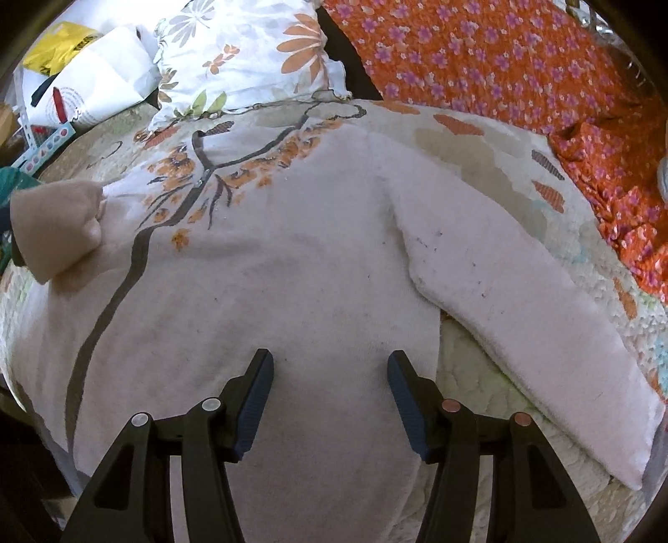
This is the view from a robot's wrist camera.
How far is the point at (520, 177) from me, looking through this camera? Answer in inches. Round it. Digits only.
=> 9
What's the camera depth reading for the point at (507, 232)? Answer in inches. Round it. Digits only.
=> 7
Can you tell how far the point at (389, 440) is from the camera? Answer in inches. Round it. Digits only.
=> 4
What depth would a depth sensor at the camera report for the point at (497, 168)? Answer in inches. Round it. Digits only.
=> 10
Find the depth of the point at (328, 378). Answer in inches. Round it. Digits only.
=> 5
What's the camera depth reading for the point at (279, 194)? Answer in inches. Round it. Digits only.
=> 7
